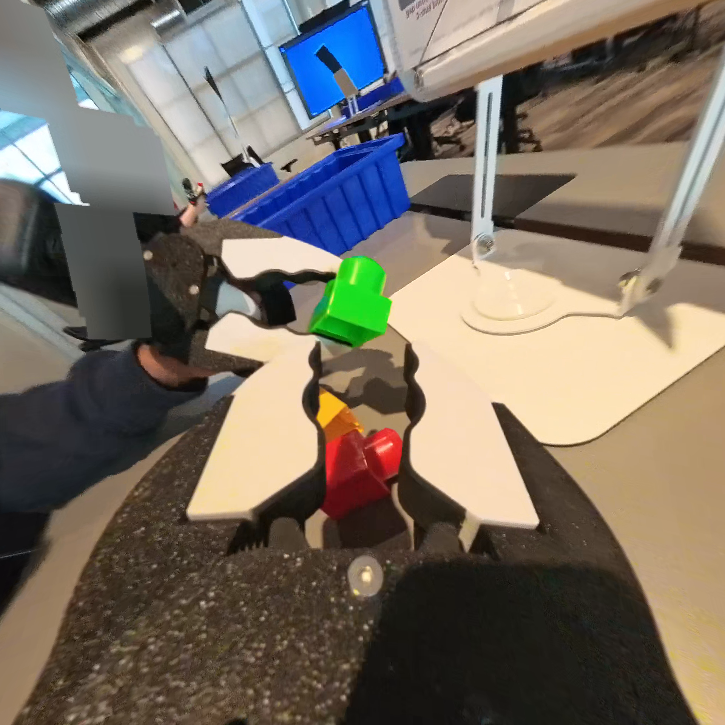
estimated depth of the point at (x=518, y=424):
8.6 centimetres.
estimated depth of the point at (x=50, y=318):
261.2 centimetres.
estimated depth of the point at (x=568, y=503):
6.7 centimetres.
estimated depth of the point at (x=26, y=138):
359.4 centimetres.
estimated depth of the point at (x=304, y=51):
435.3 centimetres.
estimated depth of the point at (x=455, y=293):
28.5 centimetres.
